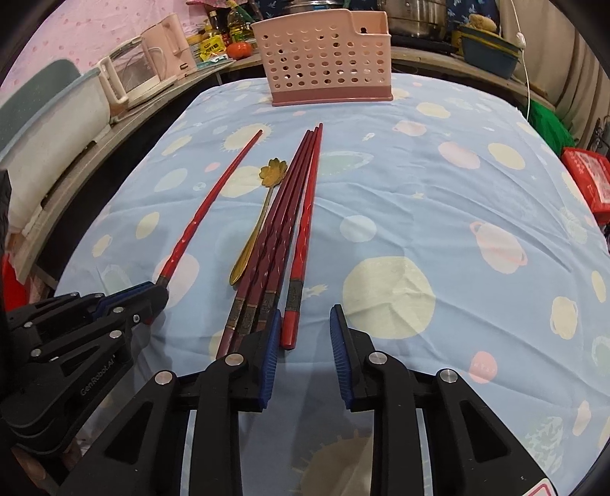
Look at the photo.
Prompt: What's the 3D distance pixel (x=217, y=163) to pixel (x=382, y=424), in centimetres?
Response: About 26.8 cm apart.

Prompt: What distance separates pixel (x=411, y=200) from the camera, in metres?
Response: I'd estimate 0.161 m.

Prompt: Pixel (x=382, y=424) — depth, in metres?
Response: 0.048 m, roughly.

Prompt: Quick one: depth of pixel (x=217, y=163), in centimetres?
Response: 23.7 cm.

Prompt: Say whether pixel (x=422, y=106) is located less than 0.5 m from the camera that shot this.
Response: yes

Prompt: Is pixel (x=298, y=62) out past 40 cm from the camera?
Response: no

